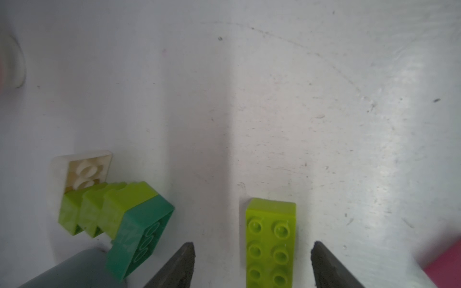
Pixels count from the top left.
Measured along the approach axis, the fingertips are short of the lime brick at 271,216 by 0.3 in.
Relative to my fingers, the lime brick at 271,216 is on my right.
